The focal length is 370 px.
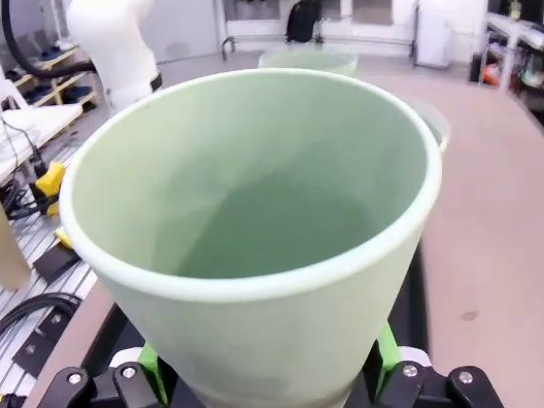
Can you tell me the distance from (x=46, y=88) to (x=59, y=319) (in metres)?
2.880

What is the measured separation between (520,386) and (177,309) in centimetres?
30.0

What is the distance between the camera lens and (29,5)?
2.472 meters

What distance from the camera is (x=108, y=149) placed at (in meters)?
0.097

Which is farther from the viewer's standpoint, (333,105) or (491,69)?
(491,69)

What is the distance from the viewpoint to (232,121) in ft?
0.398

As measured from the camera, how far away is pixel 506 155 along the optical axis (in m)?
0.482

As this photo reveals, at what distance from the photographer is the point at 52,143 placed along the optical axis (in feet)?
2.876

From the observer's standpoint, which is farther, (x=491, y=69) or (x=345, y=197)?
(x=491, y=69)

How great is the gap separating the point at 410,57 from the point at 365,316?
163.71 inches

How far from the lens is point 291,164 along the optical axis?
0.128 m

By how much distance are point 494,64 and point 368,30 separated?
143.3 centimetres

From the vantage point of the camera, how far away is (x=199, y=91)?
114 mm

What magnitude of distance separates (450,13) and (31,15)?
13.187 ft

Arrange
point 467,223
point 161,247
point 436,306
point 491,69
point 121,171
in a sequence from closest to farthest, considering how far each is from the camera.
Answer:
1. point 121,171
2. point 161,247
3. point 436,306
4. point 467,223
5. point 491,69

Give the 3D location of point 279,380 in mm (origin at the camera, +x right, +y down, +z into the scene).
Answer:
(2, 42, 83)

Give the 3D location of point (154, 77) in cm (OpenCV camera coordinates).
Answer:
(-22.1, -23.9, 65.6)

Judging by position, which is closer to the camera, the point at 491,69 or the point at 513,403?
the point at 513,403

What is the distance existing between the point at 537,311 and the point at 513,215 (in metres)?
0.138

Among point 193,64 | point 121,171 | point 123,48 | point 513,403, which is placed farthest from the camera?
point 193,64

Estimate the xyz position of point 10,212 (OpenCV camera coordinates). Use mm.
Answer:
(-533, 14, 636)

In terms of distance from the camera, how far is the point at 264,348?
0.071 meters

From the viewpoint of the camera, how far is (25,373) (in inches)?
15.61
